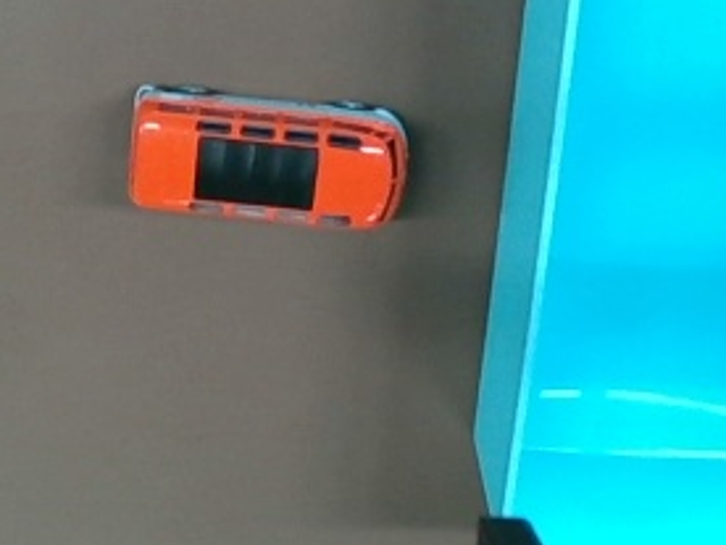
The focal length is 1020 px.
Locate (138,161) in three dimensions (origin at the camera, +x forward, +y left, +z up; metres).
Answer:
(0.419, 0.095, 0.046)

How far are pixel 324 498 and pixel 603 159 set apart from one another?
8.74 inches

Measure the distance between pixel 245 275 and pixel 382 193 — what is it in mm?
95

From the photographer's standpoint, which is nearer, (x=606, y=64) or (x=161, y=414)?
(x=606, y=64)

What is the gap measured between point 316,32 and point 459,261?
0.131 meters

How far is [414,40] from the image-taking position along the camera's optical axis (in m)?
0.465

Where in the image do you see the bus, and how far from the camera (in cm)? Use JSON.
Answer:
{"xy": [272, 161], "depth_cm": 42.1}

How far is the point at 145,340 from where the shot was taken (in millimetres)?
503

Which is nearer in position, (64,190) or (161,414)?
(64,190)

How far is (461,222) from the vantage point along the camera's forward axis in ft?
1.632

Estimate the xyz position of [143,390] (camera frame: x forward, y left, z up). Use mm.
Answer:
(512, 111, -59)

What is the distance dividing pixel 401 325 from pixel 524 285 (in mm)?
104

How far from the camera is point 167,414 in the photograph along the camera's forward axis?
0.518m

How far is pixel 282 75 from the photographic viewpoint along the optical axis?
46.5 centimetres

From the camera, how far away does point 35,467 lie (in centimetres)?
52.1

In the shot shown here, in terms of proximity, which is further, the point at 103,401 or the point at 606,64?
the point at 103,401

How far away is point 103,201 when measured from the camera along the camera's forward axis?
1.565ft

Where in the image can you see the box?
(524,138)

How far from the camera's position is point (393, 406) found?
0.528 meters
